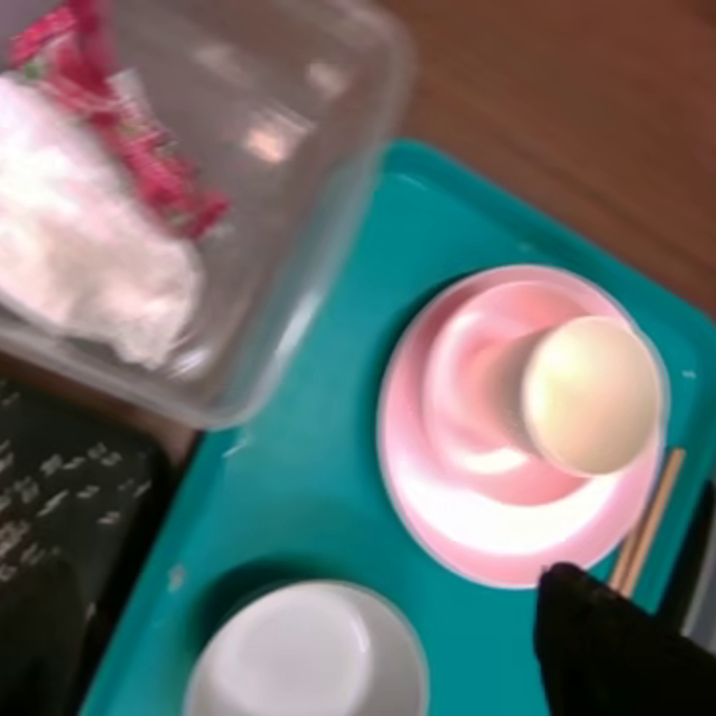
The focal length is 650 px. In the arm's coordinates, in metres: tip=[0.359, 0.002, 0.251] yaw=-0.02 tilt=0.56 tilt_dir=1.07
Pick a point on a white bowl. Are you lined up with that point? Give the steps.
White bowl: pixel (317, 655)
Where the gripper would land: (173, 440)
Offset right in the image ~ 0.078 m
Offset up in the image ~ -0.118 m
Image right, in the arm's axes = (cos(yaw), sin(yaw)) = (cos(-0.02), sin(-0.02)) = (1.000, -0.020)
Image up, in the arm's axes = (-sin(yaw), cos(yaw)) = (0.020, 1.000)
Move = offset right * image right + offset up * image up = 0.078 * (1.000, -0.020) + (-0.118) * (0.020, 1.000) = (0.076, -0.120) m
New position = tip + move = (0.359, 0.002) + (0.076, -0.120) = (0.435, -0.118) m
Length of the move = sqrt(0.076**2 + (-0.120)**2) = 0.142 m
Lined up (within 0.02 m)? 0.142 >= 0.02, so no
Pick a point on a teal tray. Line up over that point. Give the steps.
Teal tray: pixel (281, 516)
Where the gripper would land: (173, 440)
Offset right in the image ~ 0.059 m
Offset up in the image ~ -0.043 m
Image right, in the arm's axes = (cos(yaw), sin(yaw)) = (cos(-0.02), sin(-0.02)) = (1.000, -0.020)
Image up, in the arm's axes = (-sin(yaw), cos(yaw)) = (0.020, 1.000)
Move = offset right * image right + offset up * image up = 0.059 * (1.000, -0.020) + (-0.043) * (0.020, 1.000) = (0.058, -0.044) m
New position = tip + move = (0.359, 0.002) + (0.058, -0.044) = (0.417, -0.042) m
Length of the move = sqrt(0.058**2 + (-0.044)**2) = 0.073 m
Lined up before moving (within 0.02 m)? 0.073 >= 0.02, so no
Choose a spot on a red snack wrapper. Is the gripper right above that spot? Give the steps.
Red snack wrapper: pixel (60, 50)
Where the gripper would land: (173, 440)
Offset right in the image ~ -0.058 m
Offset up in the image ~ 0.184 m
Image right, in the arm's axes = (cos(yaw), sin(yaw)) = (cos(-0.02), sin(-0.02)) = (1.000, -0.020)
Image up, in the arm's axes = (-sin(yaw), cos(yaw)) = (0.020, 1.000)
Move = offset right * image right + offset up * image up = -0.058 * (1.000, -0.020) + 0.184 * (0.020, 1.000) = (-0.054, 0.185) m
New position = tip + move = (0.359, 0.002) + (-0.054, 0.185) = (0.305, 0.187) m
Length of the move = sqrt((-0.054)**2 + 0.185**2) = 0.193 m
Lined up (within 0.02 m)? 0.193 >= 0.02, so no
